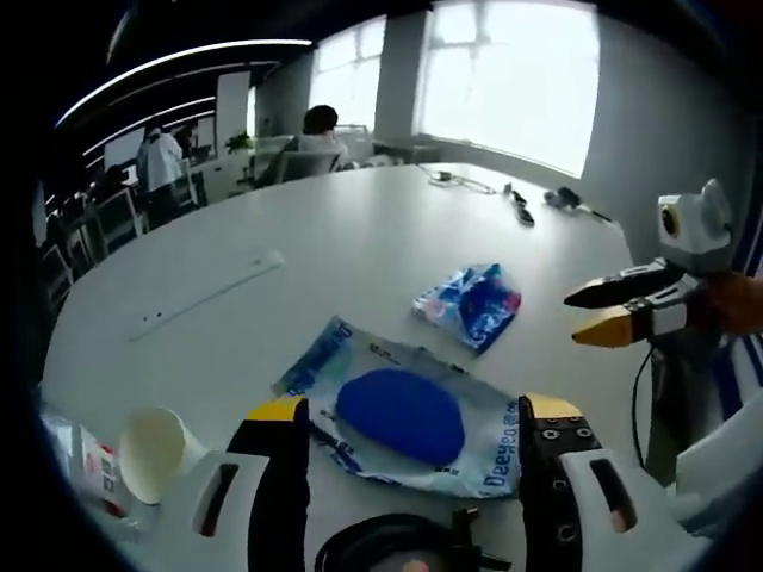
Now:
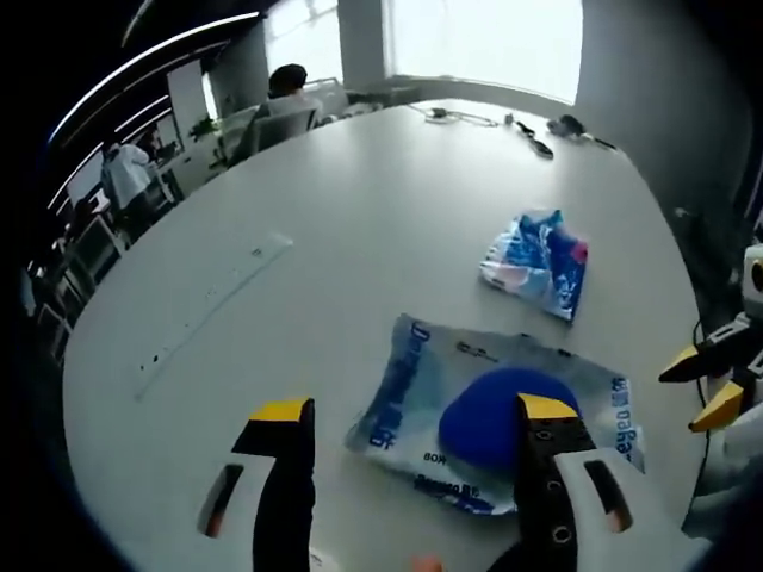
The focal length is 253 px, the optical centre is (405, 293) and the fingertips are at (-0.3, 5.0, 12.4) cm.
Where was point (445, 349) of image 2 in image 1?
[359, 346]
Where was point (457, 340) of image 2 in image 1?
[370, 342]
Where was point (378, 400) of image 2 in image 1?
[300, 365]
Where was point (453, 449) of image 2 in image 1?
[346, 414]
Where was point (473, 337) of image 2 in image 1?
[384, 343]
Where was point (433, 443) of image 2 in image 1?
[330, 405]
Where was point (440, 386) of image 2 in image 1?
[346, 368]
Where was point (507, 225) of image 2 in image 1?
[452, 274]
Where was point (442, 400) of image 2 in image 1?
[344, 378]
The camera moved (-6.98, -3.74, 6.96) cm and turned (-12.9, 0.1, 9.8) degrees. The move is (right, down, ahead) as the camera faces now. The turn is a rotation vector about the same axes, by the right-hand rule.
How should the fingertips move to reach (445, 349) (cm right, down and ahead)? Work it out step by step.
In image 1: (359, 346)
Lens distortion: small
Without the rotation = (359, 346) rotated by (12.9, -0.1, -9.8) degrees = (364, 295)
Disparity in x = 364 − 445 = -81 px
Pixels from centre = 364 − 405 = -41 px
Depth = (focal length × move right − pixels from centre × move ahead) / disparity = (253 × (-6.98) − (-41) × 6.96) / (-81) = (-1765.94 − (-285.36)) / (-81) = -1480.58 / (-81) = 18.3 cm
Right of the camera = (x − centre x) × depth / focal length = (445 − 405) × 18.3 / 253 = 2.9 cm
Down from the camera = (y − centre y) × depth / focal length = (349 − 293) × 18.3 / 253 = 4.1 cm
From the fingertips = (right, down, depth) − fingertips = (2.9, 4.1, 18.3) − (-0.3, 5.0, 12.4) = (3.2, -0.9, 5.9) cm
Is that point where the fingertips would close? no
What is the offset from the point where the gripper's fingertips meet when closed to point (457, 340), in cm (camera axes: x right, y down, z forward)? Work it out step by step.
In image 1: (370, 342)
Lens distortion: small
Without the rotation = (370, 342) rotated by (12.9, -0.1, -9.8) degrees = (374, 290)
Disparity in x = 374 − 457 = -83 px
Pixels from centre = 374 − 405 = -31 px
Depth = (focal length × move right − pixels from centre × move ahead) / disparity = (253 × (-6.98) − (-31) × 6.96) / (-83) = (-1765.94 − (-215.76)) / (-83) = -1550.18 / (-83) = 18.7 cm
Right of the camera = (x − centre x) × depth / focal length = (457 − 405) × 18.7 / 253 = 3.8 cm
Down from the camera = (y − centre y) × depth / focal length = (340 − 293) × 18.7 / 253 = 3.5 cm
From the fingertips = (right, down, depth) − fingertips = (3.8, 3.5, 18.7) − (-0.3, 5.0, 12.4) = (4.1, -1.5, 6.3) cm
Is that point where the fingertips would close? no
